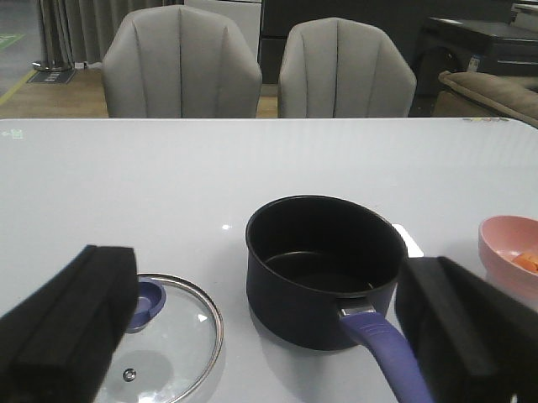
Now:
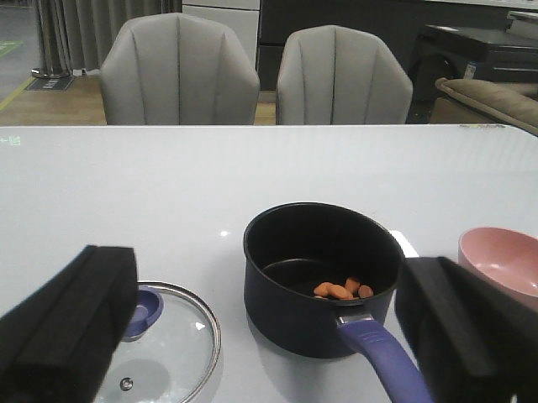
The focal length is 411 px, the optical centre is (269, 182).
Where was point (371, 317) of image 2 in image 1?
[373, 309]
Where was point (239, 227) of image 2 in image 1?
[241, 221]
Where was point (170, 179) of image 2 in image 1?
[172, 172]
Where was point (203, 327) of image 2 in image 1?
[205, 318]
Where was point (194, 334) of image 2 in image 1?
[196, 326]
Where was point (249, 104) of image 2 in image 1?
[251, 97]
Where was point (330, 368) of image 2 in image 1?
[332, 360]
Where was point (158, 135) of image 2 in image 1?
[160, 128]
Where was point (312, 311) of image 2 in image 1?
[314, 303]
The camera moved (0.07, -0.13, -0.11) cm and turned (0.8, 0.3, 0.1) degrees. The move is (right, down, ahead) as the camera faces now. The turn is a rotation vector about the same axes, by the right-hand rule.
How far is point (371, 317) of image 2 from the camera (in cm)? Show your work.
In image 1: (373, 309)
Lens distortion: small
Corrected for the turn = (373, 309) rotated by (-0.8, -0.3, -0.1) degrees = (371, 315)
Disparity in y = 315 − 317 = -2 px, too small to triangulate
Estimated depth ≈ 36.1 cm
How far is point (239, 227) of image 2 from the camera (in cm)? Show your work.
In image 1: (241, 221)
Lens distortion: small
Corrected for the turn = (241, 221) rotated by (-0.8, -0.3, -0.1) degrees = (239, 227)
Disparity in x = 239 − 239 = 0 px, too small to triangulate
Estimated depth ≈ 59.9 cm
